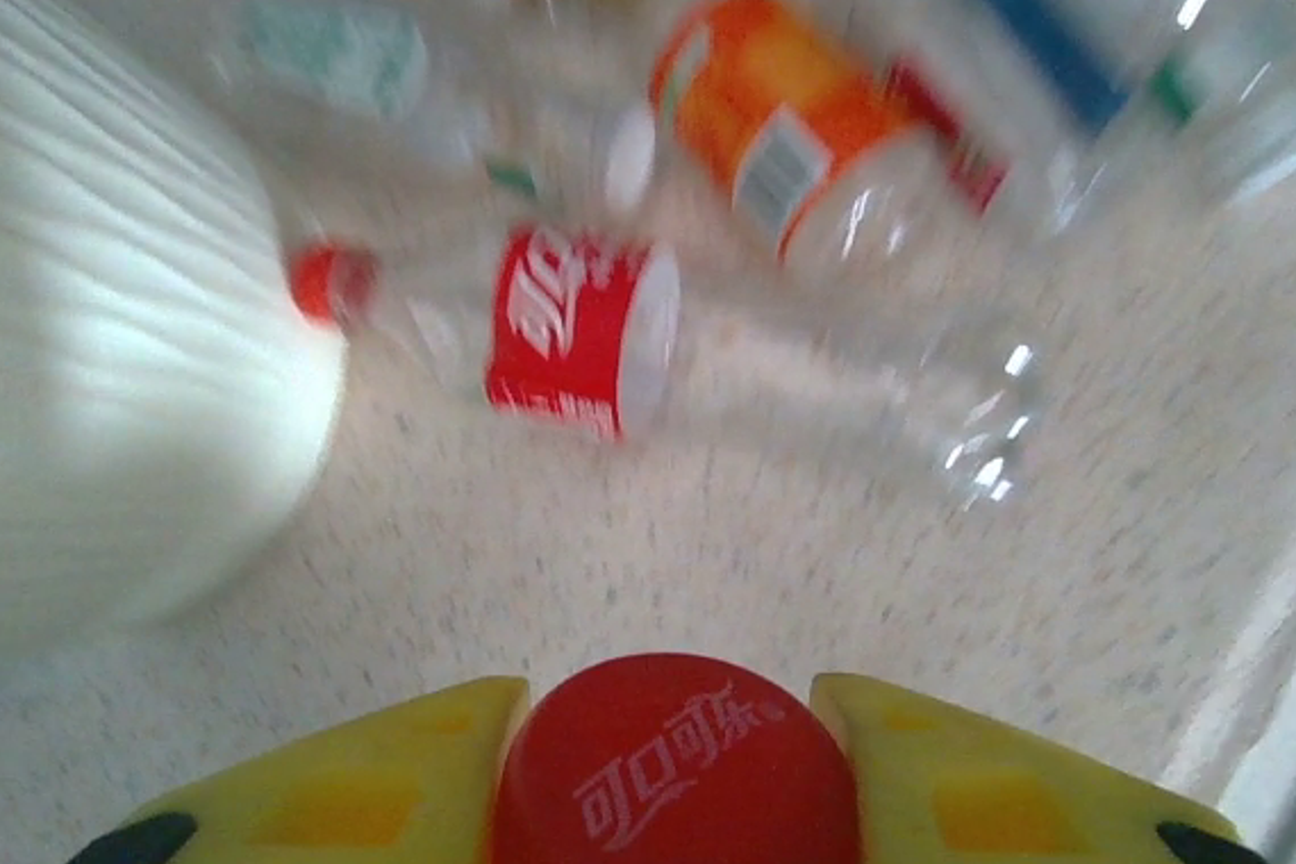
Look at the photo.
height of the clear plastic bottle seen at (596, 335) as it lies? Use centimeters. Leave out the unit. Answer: 5.9
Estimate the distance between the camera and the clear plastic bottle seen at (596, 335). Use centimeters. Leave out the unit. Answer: 26.1
